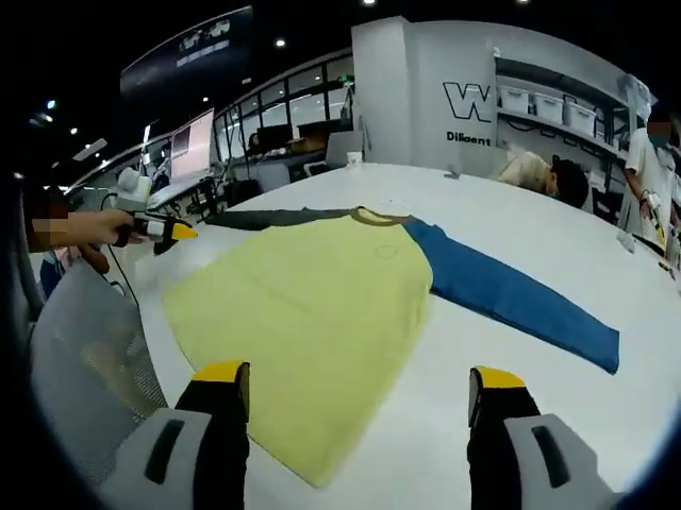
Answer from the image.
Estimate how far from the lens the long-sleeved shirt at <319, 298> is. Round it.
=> 0.27 m.
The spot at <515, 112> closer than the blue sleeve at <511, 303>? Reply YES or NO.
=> NO.
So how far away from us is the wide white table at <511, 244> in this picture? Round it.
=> 0.35 m.
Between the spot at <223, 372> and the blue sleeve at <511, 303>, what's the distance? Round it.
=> 0.30 m.
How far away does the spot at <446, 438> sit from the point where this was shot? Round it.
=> 0.12 m.
